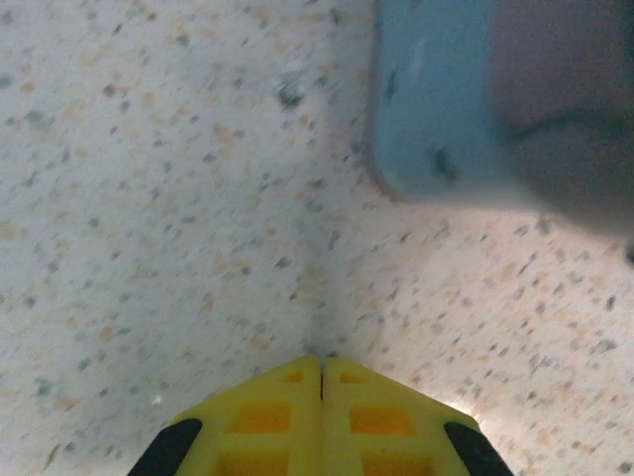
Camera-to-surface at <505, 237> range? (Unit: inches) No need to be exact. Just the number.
4
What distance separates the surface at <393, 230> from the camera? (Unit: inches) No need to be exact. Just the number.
4
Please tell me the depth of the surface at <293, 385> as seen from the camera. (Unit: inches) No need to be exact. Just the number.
3
